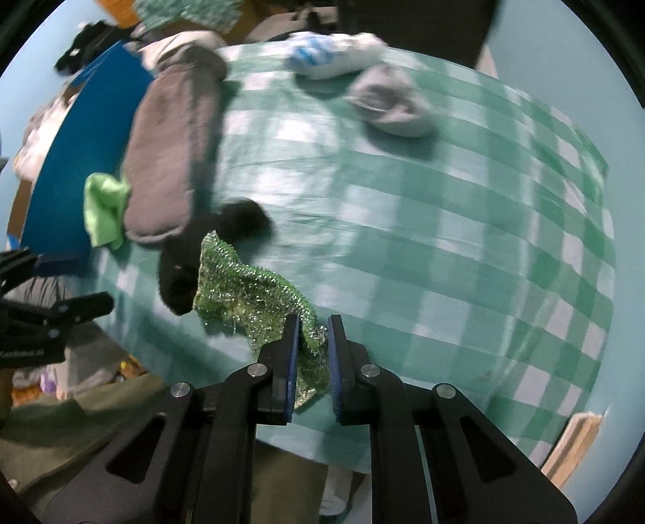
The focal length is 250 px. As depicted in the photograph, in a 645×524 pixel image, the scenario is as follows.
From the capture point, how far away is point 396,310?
153 mm

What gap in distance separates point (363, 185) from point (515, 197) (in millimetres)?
127

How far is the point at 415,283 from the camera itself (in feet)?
0.50

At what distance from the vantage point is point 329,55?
15.5 centimetres

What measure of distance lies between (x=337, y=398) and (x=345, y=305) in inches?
3.52

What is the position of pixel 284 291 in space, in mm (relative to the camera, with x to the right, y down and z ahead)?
(-15, 16, 131)

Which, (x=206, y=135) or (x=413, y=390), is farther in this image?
(x=206, y=135)

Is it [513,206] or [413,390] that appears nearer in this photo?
[413,390]

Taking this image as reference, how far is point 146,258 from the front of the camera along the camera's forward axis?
200 millimetres

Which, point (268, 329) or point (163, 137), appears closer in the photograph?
point (268, 329)

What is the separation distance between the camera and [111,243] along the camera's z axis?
0.20 metres

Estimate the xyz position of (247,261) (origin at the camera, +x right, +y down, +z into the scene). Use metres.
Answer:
(-0.047, 0.000, 0.178)

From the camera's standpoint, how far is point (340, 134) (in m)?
0.18

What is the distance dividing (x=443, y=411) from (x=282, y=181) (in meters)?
0.17

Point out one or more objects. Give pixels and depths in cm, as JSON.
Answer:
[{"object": "table", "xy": [464, 250], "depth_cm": 14.9}, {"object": "black sock", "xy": [189, 258], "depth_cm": 15.1}]

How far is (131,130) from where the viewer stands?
0.24m

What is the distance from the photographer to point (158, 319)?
0.617ft

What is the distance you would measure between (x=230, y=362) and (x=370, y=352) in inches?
4.03
